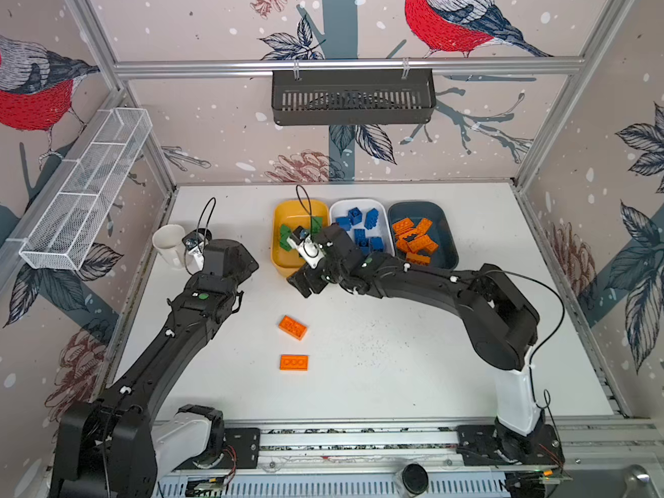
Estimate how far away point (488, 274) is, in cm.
54.1
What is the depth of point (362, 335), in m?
0.900
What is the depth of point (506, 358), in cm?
50.9
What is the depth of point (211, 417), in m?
0.650
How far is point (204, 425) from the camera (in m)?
0.627
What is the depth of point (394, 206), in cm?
107.9
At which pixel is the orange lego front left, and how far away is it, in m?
(288, 361), 0.854 m
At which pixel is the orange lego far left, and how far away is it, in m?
(289, 325), 0.907 m
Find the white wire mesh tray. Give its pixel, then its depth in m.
(111, 144), 0.894 m
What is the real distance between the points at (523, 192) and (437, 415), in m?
0.825
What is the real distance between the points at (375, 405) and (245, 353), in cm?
32.2
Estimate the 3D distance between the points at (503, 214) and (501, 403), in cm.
66.7
